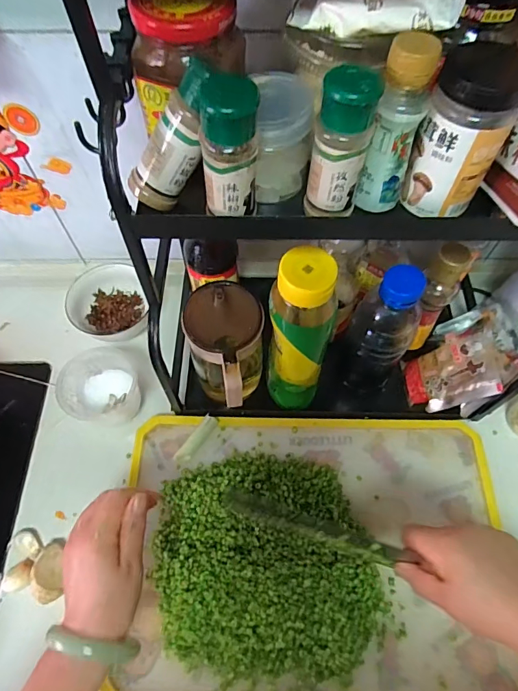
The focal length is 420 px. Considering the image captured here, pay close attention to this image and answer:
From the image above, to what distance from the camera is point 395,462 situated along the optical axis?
52.5cm

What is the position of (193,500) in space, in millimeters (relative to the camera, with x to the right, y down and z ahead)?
(-75, 178, 485)

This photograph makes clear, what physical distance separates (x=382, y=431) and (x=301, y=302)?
24.6 centimetres

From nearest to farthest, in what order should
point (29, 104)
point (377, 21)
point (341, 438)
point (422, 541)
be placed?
point (377, 21) < point (422, 541) < point (29, 104) < point (341, 438)

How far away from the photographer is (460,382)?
0.530 m

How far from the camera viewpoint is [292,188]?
0.331 meters

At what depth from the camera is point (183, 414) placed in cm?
53.8

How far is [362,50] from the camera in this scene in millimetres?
281

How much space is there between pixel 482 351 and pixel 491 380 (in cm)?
4.2

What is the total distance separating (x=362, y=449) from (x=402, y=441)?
5.2 centimetres

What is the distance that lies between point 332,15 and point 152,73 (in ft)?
0.414

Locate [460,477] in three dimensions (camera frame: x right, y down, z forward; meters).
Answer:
(0.245, 0.160, 0.514)

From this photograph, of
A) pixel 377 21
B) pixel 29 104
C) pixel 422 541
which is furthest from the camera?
pixel 29 104

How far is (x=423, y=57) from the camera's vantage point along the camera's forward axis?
24.3 centimetres

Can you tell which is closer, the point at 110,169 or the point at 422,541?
the point at 110,169

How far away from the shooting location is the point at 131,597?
1.140 ft

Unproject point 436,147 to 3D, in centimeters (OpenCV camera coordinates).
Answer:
(11.8, -13.2, 28.2)

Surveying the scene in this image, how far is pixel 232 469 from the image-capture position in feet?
1.622

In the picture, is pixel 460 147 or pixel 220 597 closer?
pixel 460 147

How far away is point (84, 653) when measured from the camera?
0.330 metres

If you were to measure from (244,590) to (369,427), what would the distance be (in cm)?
24.1

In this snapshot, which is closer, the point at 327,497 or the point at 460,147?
the point at 460,147

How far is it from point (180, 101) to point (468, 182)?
20.3 centimetres
